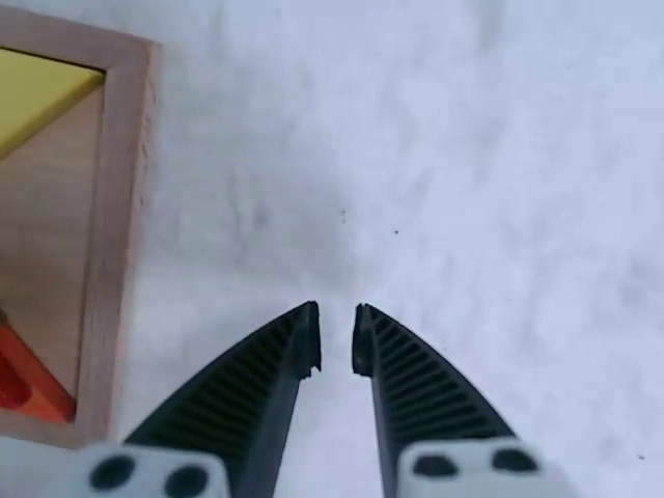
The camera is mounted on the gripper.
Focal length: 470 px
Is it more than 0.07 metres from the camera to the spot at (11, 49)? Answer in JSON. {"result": true}
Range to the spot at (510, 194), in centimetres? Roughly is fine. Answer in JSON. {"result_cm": 13}
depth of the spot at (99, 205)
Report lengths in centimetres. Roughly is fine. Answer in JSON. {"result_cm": 13}
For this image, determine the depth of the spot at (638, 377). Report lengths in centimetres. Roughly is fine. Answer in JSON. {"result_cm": 14}
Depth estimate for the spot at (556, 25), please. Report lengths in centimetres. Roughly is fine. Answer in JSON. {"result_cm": 12}
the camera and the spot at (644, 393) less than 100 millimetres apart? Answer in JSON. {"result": false}
